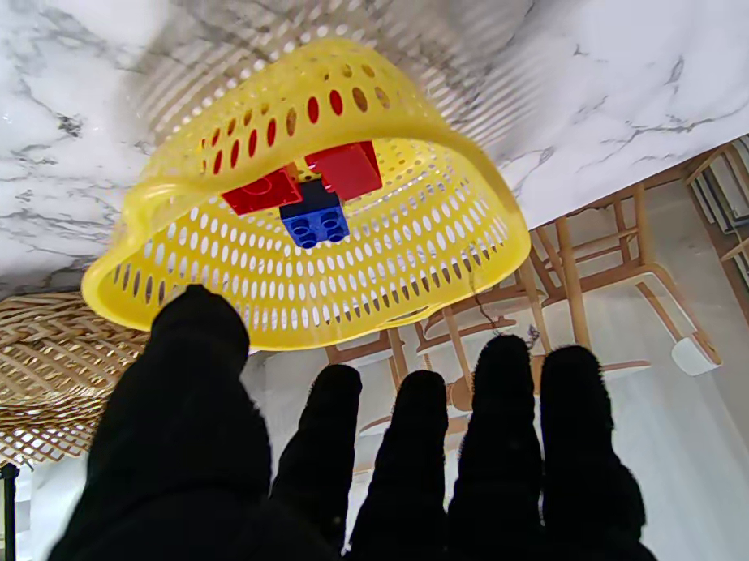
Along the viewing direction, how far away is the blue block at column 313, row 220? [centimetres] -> roughly 23.0 centimeters
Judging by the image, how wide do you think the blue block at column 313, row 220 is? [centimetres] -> roughly 3.2 centimeters
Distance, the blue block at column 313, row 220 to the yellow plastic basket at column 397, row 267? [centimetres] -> roughly 6.1 centimeters
